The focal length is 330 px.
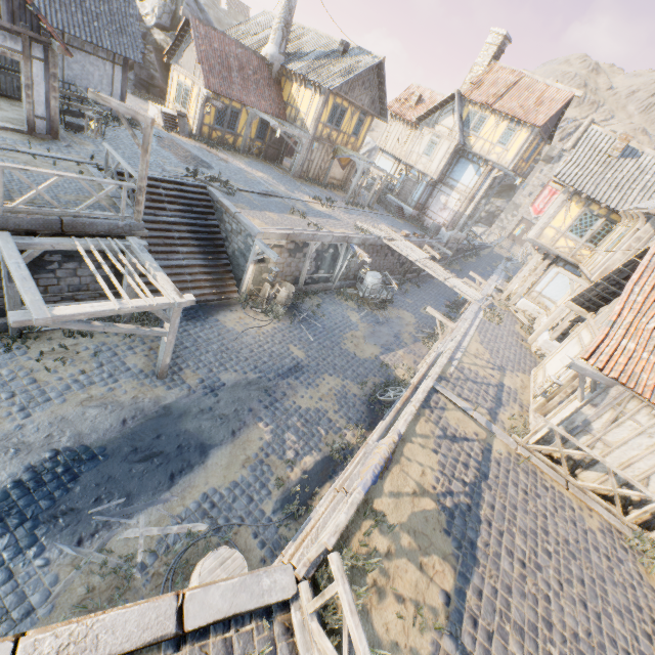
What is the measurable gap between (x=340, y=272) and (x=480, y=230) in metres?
49.9

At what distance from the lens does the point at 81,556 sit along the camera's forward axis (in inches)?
245

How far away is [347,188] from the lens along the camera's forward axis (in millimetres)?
28141

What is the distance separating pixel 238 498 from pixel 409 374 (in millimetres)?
10114

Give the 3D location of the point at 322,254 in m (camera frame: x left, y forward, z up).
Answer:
(0.25, 17.77, 3.97)

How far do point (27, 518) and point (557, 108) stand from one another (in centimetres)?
3381

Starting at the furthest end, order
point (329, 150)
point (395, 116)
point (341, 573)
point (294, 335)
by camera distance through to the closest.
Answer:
point (395, 116)
point (329, 150)
point (294, 335)
point (341, 573)

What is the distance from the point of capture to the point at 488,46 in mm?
25922

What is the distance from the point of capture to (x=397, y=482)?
21.5 ft

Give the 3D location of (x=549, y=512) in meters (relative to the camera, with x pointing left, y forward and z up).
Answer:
(-5.21, 7.70, -4.35)

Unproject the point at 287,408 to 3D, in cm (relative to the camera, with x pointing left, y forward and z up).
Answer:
(138, 1119, -278)

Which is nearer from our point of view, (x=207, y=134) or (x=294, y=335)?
(x=294, y=335)

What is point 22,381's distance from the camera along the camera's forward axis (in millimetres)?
8281

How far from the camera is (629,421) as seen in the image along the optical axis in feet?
26.3

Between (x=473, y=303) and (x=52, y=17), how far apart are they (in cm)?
2274

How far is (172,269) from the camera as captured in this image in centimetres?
1306

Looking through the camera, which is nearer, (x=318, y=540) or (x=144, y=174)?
(x=318, y=540)

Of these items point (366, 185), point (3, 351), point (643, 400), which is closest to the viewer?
point (643, 400)

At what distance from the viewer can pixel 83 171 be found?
11219 millimetres

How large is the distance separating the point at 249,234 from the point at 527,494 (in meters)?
12.9

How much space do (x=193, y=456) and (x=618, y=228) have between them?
20748 mm

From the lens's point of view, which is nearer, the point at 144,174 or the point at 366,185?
the point at 144,174

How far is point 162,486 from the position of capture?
775 cm
